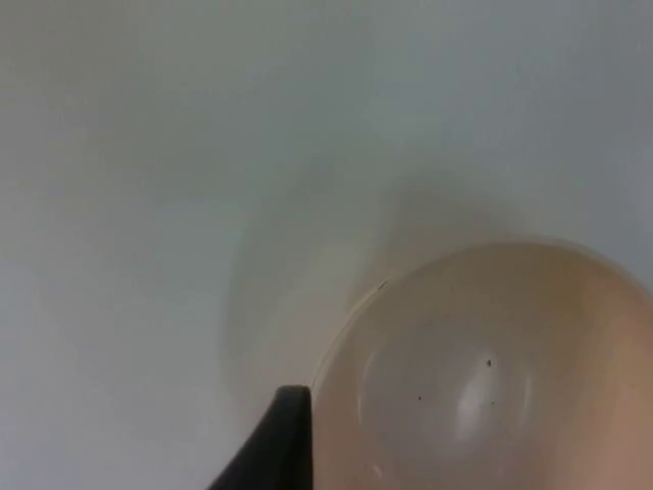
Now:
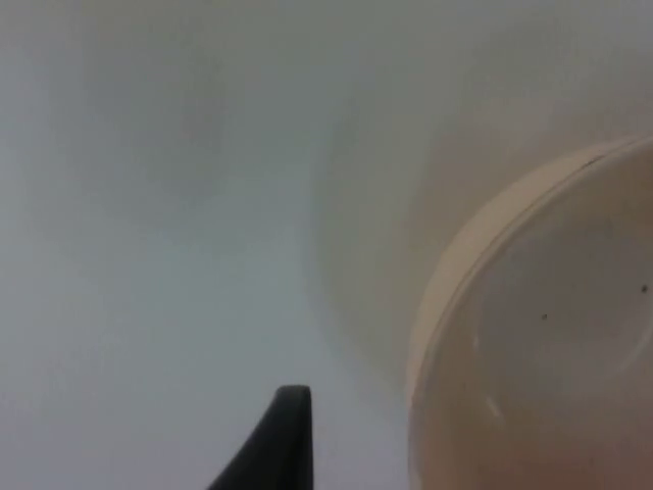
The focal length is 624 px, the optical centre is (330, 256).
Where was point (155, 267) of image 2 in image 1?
[100, 404]
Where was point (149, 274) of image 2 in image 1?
[95, 410]
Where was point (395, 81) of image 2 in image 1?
[264, 231]
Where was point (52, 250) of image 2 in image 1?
[15, 405]
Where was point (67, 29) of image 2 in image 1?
[13, 236]
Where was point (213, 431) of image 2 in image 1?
out of view
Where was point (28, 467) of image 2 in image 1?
out of view
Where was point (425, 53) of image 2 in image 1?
[282, 208]
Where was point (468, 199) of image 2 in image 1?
[338, 306]
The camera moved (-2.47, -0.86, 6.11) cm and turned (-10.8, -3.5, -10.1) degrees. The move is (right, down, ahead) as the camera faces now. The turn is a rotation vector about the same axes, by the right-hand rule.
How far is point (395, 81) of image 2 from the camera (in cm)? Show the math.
Same point in image 1: (264, 231)
Lens distortion: small
Without the rotation = (264, 231) rotated by (10.8, 3.5, 10.1) degrees = (317, 104)
Parallax in x = 317 - 395 = -78 px
Pixels from centre = 317 - 330 = -13 px
Depth = (focal length * move right - pixels from centre * move ahead) / parallax = (624 * (-2.47) - (-13) * 6.11) / (-78) = (-1541.28 - (-79.43)) / (-78) = -1461.85 / (-78) = 18.7 cm
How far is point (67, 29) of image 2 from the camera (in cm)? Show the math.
Same point in image 1: (13, 236)
Lens distortion: small
Without the rotation = (13, 236) rotated by (10.8, 3.5, 10.1) degrees = (69, 66)
Parallax in y = 66 - 29 = 37 px
Pixels from centre = 66 - 256 = -190 px
Depth = (focal length * move down - pixels from centre * move ahead) / parallax = (624 * (-0.86) - (-190) * 6.11) / 37 = (-536.64 - (-1160.9)) / 37 = 624.26 / 37 = 16.9 cm
